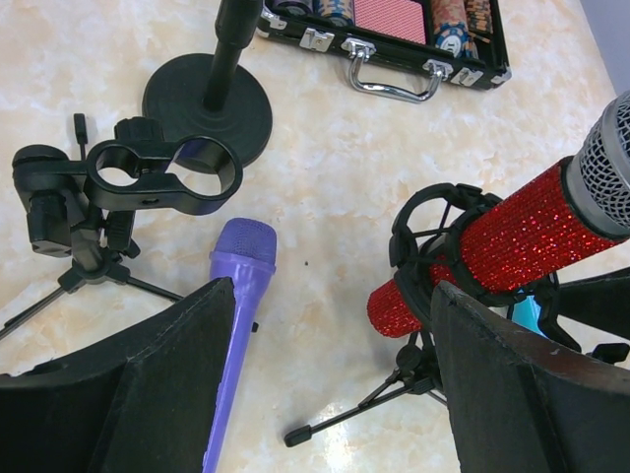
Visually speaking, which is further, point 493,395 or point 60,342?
point 60,342

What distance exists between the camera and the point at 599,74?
62.0 cm

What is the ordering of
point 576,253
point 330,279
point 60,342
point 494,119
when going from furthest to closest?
point 494,119 > point 330,279 > point 60,342 > point 576,253

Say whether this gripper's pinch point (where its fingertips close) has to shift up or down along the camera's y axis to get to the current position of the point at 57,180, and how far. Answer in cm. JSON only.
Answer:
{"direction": "up", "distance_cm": 3.8}

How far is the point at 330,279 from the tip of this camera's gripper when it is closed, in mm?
234

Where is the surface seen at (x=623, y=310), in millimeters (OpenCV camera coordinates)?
(176, 42, 234)

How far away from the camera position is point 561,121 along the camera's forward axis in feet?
1.827

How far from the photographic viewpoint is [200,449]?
11.5 centimetres

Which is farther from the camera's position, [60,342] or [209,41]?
[209,41]

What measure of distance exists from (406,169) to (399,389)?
0.223 metres

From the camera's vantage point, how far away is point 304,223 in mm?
387

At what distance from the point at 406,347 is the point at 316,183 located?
0.168 m

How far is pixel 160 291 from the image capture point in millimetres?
319

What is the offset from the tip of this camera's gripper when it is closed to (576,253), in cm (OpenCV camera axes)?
(10.5, -1.2, 2.6)

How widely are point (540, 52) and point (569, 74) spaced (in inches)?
2.17

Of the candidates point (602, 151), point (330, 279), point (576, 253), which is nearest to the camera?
point (602, 151)

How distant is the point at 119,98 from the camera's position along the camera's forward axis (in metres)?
0.356

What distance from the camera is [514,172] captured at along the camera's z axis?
499mm

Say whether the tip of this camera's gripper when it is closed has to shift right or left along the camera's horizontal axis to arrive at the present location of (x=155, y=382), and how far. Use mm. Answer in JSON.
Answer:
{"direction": "left", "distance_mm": 37}

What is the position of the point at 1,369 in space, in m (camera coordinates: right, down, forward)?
(-0.206, 0.087, 0.284)

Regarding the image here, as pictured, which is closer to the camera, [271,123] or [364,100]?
[271,123]

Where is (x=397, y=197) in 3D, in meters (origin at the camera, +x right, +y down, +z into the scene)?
(0.084, -0.039, 0.430)

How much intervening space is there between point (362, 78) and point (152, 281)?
0.970 ft

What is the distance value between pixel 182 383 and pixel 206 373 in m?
0.017

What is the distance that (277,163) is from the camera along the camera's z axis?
0.392m

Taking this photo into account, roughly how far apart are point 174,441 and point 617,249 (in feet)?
1.988

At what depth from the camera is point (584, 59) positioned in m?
0.613
